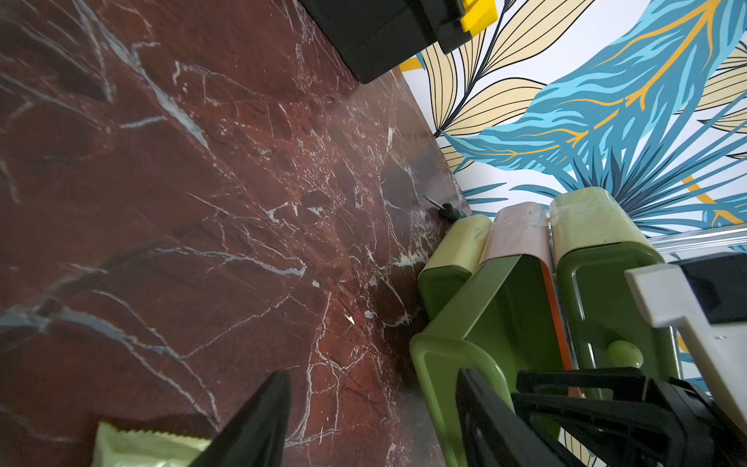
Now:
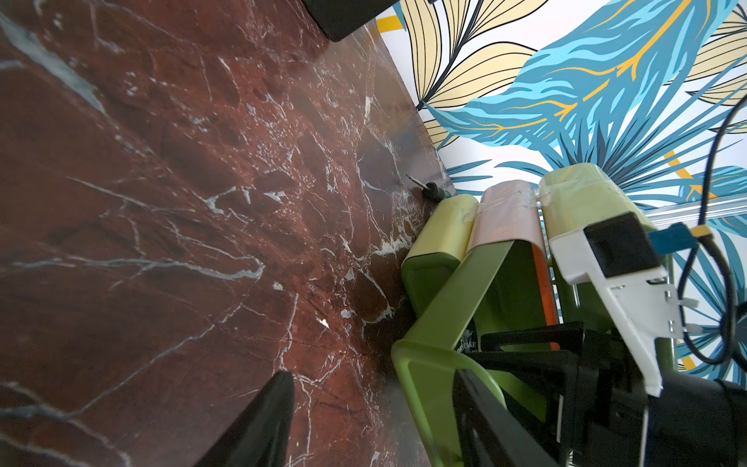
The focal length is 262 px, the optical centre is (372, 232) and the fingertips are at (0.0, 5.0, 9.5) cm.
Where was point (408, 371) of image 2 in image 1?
[424, 363]
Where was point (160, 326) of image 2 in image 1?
[236, 303]
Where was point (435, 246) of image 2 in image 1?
[450, 260]
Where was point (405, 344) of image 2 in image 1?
[422, 337]
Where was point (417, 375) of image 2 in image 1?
[431, 367]
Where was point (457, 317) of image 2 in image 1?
[465, 316]
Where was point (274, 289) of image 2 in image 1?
[312, 285]
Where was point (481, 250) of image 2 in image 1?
[492, 262]
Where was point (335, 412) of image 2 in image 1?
[358, 399]
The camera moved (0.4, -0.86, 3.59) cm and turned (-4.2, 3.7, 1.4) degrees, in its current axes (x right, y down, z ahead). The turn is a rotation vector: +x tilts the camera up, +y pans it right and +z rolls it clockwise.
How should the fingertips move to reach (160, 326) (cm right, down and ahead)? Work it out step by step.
In image 1: (236, 303)
Lens distortion: small
Without the rotation = (236, 303) rotated by (4.2, -3.7, -1.4) degrees = (218, 288)
Shift in x = 218 − 160 = 58 px
Pixels from centre = 218 − 372 = -154 px
Depth = (focal length × move right − pixels from centre × move ahead) / shift = (262 × 0.4 − (-154) × 3.59) / 58 = (104.8 − (-552.86)) / 58 = 657.66 / 58 = 11.3 cm
Right of the camera ≈ -9.2 cm
Down from the camera ≈ 3.8 cm
From the fingertips = (right, down, depth) − fingertips = (-9.2, 3.8, 11.3) − (0.0, 5.0, 9.5) = (-9.2, -1.2, 1.8) cm
Between the fingers? no
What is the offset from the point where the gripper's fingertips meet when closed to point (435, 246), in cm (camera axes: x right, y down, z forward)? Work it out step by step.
In image 1: (450, 260)
Lens distortion: small
Without the rotation = (450, 260) rotated by (4.2, -3.7, -1.4) degrees = (432, 239)
Shift in y = 239 − 246 = -7 px, too small to triangulate
Depth ≈ 29.2 cm
Right of the camera = (x − centre x) × depth / focal length = (435 − 372) × 29.2 / 262 = 7.0 cm
Down from the camera = (y − centre y) × depth / focal length = (246 − 232) × 29.2 / 262 = 1.6 cm
From the fingertips = (right, down, depth) − fingertips = (7.0, 1.6, 29.2) − (0.0, 5.0, 9.5) = (7.0, -3.4, 19.7) cm
Between the fingers? no
